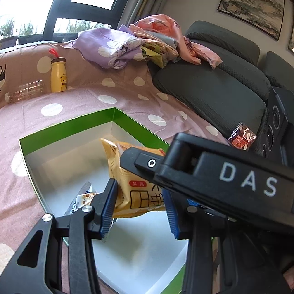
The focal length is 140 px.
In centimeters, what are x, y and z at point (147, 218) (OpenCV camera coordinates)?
(0.2, 11.1, 19.7)

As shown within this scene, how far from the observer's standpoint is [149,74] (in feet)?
2.424

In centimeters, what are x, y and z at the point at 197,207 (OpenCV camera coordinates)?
(3.1, 3.7, 7.5)

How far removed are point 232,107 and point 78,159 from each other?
707 mm

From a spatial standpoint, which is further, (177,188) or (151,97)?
(151,97)

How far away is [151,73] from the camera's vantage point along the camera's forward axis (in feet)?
2.454

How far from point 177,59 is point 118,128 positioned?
0.663m

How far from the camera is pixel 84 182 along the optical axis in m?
0.208

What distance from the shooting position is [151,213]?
0.205 m

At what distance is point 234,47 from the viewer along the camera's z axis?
61.1 cm

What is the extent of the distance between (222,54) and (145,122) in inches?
29.71

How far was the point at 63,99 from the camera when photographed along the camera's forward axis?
37.1 cm

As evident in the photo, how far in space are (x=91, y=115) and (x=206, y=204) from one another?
24.6 centimetres

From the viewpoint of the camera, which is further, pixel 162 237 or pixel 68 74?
pixel 68 74

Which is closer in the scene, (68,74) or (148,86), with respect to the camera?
(68,74)

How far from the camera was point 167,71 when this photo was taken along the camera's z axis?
0.734m

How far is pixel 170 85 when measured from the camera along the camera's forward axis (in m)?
0.725
